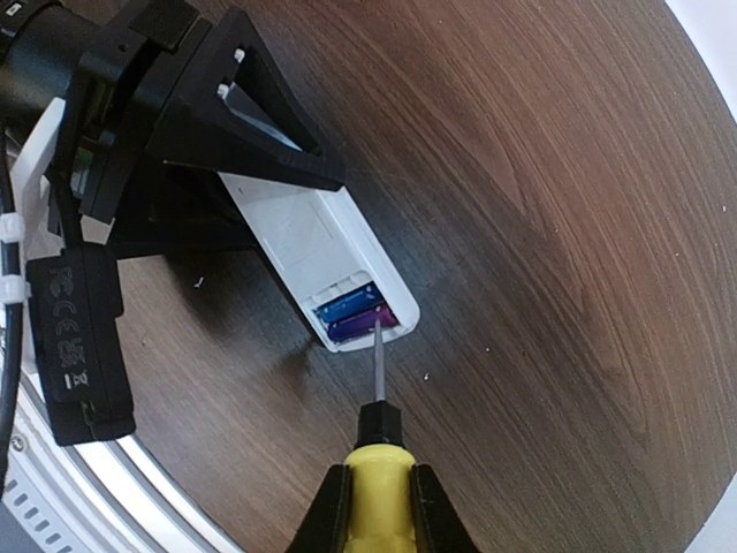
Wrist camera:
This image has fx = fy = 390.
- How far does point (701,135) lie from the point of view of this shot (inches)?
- 12.3 in
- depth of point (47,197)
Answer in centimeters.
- 9.6 cm
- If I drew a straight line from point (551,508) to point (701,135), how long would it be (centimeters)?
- 41.3 cm
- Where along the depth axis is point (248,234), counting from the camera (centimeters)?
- 18.1 cm
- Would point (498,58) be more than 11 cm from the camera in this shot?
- Yes
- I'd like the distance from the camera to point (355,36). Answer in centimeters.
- 21.8 cm
